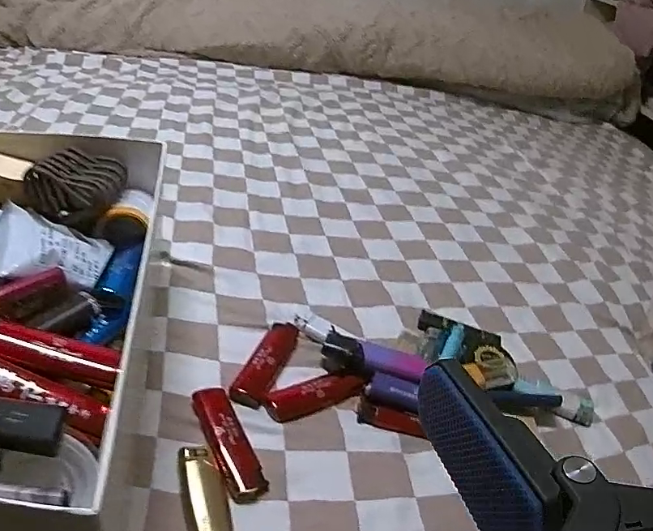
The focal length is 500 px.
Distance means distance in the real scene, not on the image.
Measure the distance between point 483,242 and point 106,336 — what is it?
45.4 centimetres

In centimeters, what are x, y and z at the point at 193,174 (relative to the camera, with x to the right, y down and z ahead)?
(-15.6, -10.7, 56.7)

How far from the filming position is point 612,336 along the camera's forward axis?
474 millimetres

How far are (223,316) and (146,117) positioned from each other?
43.1 centimetres

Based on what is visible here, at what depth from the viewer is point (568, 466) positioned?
7.8 cm

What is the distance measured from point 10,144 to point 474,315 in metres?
0.44

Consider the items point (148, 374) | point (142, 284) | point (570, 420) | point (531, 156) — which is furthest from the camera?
point (531, 156)

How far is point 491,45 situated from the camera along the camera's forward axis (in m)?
1.04

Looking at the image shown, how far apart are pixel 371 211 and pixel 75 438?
453 millimetres

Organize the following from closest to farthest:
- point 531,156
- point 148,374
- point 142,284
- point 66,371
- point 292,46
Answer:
point 66,371
point 142,284
point 148,374
point 531,156
point 292,46

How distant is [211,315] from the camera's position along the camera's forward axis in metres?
0.39

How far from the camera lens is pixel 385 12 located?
1004 mm

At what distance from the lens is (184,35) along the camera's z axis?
3.137ft

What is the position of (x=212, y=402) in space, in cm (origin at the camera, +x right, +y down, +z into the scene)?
(-6.9, 8.8, 30.6)

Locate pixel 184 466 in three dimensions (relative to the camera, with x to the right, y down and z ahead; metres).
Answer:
(-0.076, 0.118, 0.265)

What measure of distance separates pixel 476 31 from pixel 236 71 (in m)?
0.57

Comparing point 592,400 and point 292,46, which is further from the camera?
point 292,46

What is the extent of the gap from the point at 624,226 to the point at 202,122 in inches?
27.16

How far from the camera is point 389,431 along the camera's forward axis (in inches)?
12.99

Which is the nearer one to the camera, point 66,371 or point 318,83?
point 66,371

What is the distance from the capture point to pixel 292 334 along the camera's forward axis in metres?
0.38

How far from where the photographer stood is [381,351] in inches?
14.37

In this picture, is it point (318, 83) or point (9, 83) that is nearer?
point (9, 83)
